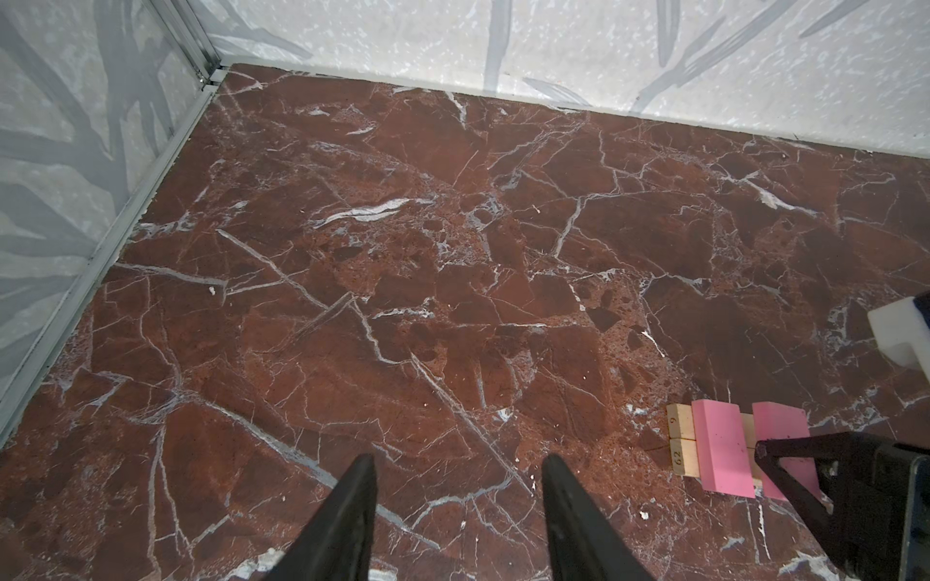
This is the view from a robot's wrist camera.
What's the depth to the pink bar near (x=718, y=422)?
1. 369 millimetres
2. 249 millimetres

2

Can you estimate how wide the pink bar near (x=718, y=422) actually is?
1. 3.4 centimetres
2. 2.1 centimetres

1

